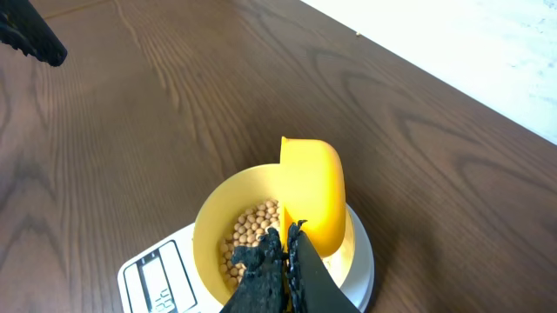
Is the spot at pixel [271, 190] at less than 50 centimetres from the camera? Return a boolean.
true
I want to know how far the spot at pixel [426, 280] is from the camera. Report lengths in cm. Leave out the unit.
25.2
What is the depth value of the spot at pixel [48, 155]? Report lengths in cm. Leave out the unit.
38.8
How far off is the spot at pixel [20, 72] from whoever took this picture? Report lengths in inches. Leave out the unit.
20.7
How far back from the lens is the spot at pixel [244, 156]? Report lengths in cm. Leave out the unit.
35.7
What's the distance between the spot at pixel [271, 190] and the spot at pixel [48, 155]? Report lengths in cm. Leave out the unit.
33.9
